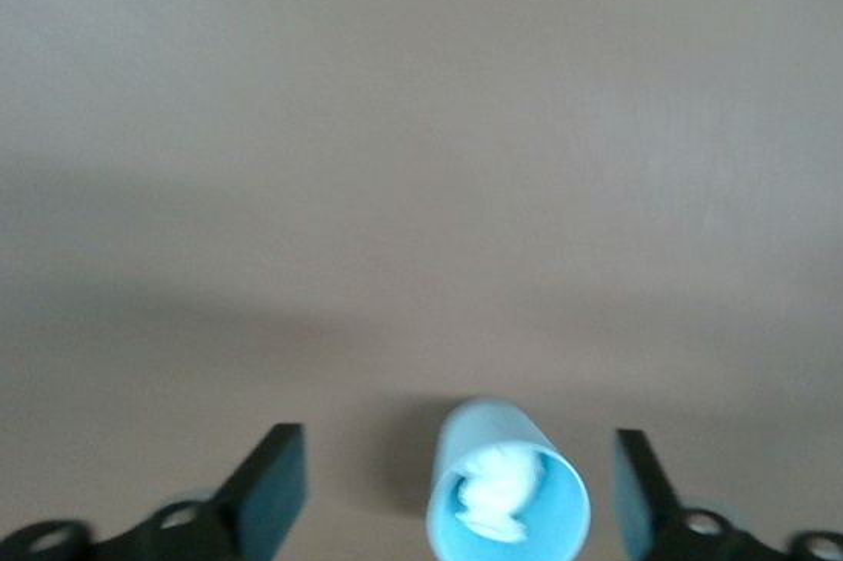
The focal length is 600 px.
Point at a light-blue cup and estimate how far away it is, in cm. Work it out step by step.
Position in the image: (556, 518)
Endpoints: (433, 485), (589, 509)
Apparent size = √((589 - 433)² + (509 - 485)²) = 158 px
Actual size ≈ 7.6 cm
Distance = focal length · actual size / apparent size = 600 · 7.6 / 158 = 28.9 cm
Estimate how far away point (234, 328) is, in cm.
32.9
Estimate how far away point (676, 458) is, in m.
0.377
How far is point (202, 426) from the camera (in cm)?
33.2
